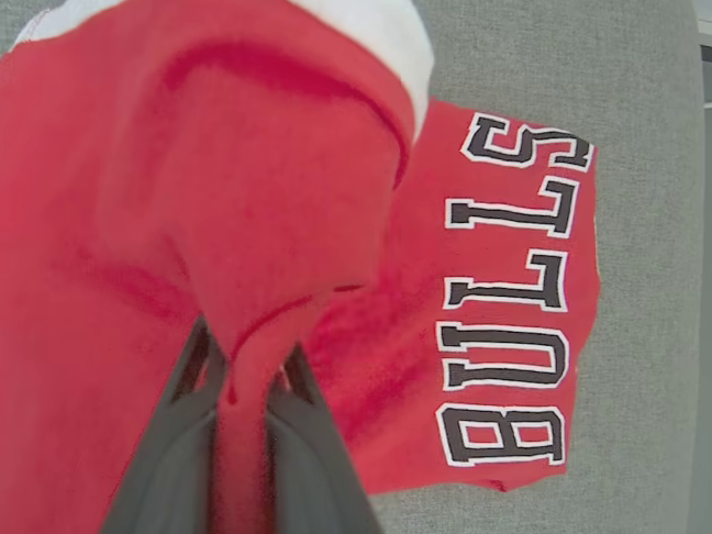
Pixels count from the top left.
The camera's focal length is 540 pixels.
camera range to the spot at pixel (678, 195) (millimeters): 296
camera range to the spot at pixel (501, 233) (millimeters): 236
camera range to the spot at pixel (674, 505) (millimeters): 286
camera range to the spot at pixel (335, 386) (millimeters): 208
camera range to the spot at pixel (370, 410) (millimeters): 216
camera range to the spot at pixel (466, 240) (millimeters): 231
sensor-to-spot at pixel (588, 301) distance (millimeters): 253
